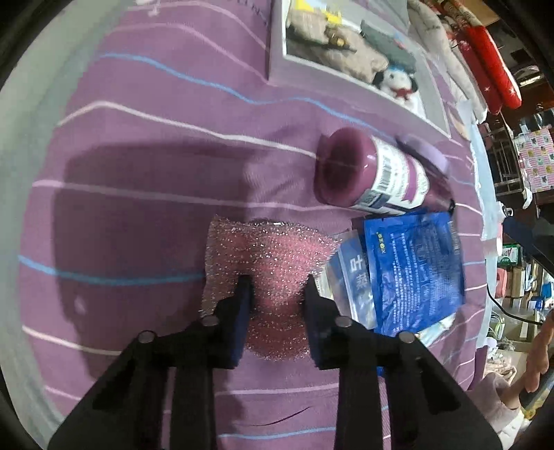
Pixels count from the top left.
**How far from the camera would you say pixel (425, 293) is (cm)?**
Around 13.6 centimeters.

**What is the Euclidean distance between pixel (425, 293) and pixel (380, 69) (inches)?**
Best guess: 8.8 inches.

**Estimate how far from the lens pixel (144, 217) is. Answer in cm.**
8.5 centimeters or so.

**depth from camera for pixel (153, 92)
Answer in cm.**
Looks like 8.3 centimeters.

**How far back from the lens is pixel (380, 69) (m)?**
Around 0.158 meters.

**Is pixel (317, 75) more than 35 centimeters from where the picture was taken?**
no

